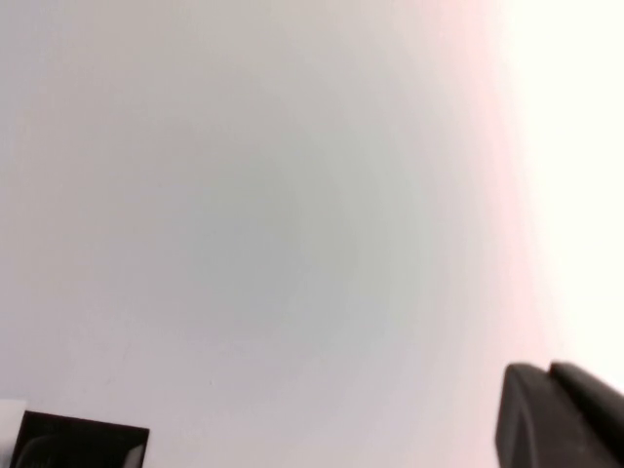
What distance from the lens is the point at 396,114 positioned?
0.470 meters

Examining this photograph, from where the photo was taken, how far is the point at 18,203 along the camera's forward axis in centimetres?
41.9

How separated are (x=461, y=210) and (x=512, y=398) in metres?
0.378

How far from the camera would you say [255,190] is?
0.445m

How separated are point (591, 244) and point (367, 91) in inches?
8.77

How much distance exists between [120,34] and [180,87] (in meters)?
0.058

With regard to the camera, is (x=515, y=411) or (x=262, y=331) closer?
(x=515, y=411)

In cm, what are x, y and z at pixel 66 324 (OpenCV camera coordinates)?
(-16.5, 5.8, 41.2)

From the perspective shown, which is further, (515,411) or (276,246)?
(276,246)

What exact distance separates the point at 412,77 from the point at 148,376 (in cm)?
30.6

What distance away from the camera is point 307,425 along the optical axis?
1.412ft

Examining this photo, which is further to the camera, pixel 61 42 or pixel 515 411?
pixel 61 42

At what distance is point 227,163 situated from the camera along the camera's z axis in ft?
1.458

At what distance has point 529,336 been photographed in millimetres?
469

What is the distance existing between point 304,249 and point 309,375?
0.310 ft

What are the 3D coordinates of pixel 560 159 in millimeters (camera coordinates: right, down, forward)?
(211, -67, 490)

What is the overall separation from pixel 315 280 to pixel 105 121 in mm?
194

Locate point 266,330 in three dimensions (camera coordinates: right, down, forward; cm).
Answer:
(-2.8, 6.6, 43.4)

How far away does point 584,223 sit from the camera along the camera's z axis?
0.488m

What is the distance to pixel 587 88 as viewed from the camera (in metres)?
0.501

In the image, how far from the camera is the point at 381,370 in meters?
0.445
